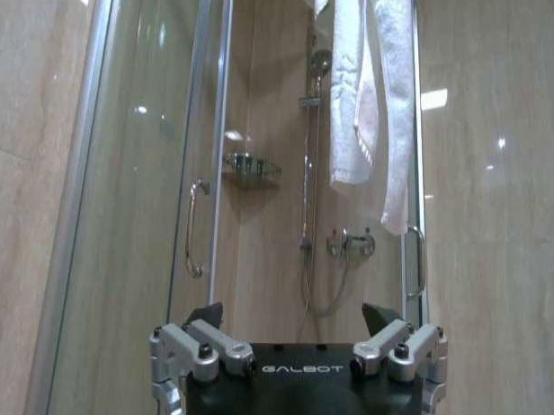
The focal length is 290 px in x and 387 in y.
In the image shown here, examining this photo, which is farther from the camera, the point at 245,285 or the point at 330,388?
the point at 245,285

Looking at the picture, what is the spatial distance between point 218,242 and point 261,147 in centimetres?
43.9

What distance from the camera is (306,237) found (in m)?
1.304

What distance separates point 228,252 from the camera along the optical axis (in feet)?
4.581

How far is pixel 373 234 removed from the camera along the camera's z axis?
1.186 metres

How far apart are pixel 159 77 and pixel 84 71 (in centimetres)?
26.7

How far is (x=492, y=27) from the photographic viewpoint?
1172 millimetres

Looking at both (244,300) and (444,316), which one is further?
(244,300)

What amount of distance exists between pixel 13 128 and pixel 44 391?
0.440 meters

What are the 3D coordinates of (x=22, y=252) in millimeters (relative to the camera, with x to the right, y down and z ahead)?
(-568, 77, 649)

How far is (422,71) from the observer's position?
4.001ft

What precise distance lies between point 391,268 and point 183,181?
33.90 inches

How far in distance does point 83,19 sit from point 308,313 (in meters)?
1.067

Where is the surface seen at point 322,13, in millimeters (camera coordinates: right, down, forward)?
(100, -327, 664)

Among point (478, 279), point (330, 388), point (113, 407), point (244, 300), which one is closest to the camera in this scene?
point (330, 388)

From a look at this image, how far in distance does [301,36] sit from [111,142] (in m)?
1.119

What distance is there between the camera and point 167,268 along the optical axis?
1.864 feet

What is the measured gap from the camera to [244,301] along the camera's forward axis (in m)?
1.384

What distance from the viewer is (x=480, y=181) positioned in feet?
3.504

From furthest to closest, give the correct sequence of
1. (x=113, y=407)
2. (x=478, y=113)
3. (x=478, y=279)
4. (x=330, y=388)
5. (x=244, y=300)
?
(x=244, y=300)
(x=478, y=113)
(x=478, y=279)
(x=113, y=407)
(x=330, y=388)

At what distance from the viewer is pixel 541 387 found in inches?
33.92

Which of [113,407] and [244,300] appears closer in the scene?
[113,407]

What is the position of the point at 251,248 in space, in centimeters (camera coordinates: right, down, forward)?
(-13.0, 14.8, 142.9)
